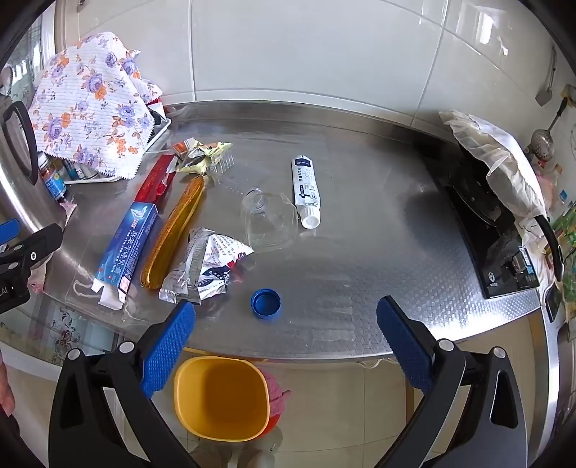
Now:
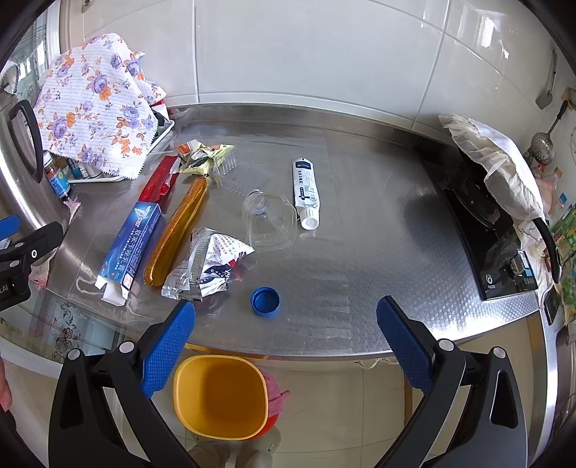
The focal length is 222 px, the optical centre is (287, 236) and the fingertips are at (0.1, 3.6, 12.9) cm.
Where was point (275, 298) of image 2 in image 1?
[276, 300]
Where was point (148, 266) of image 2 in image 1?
[144, 268]
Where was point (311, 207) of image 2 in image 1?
[312, 206]
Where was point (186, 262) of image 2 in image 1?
[184, 264]
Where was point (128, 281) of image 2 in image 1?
[125, 284]
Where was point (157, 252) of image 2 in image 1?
[154, 253]
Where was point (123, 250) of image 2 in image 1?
[119, 252]
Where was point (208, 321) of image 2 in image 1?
[207, 324]
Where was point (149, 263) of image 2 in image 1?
[146, 265]
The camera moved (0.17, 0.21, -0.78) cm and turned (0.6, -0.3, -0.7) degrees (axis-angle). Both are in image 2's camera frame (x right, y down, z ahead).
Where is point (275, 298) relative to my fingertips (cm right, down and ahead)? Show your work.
In image 1: (276, 300)
Lens distortion: small
Without the rotation = (276, 300) rotated by (-0.6, 0.3, 0.7) degrees = (276, 302)
Shift in y = 302 - 298 = 4 px, too small to triangulate
Estimated depth ~ 24.3 cm
Right of the camera ~ -1.4 cm
Down from the camera ~ 7.0 cm
Offset = (right, down, depth) - fingertips = (-1.4, 7.0, 24.3) - (0.1, 3.6, 12.9) = (-1.5, 3.4, 11.4) cm
Is that point where the fingertips would close? no
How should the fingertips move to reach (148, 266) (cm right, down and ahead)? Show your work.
In image 1: (144, 268)
Lens distortion: too large to triangulate
Estimated depth ~ 23.1 cm
Right of the camera ~ -17.0 cm
Down from the camera ~ 3.6 cm
Offset = (right, down, depth) - fingertips = (-17.0, 3.6, 23.1) - (0.1, 3.6, 12.9) = (-17.1, 0.0, 10.2) cm
Is that point where the fingertips would close? no
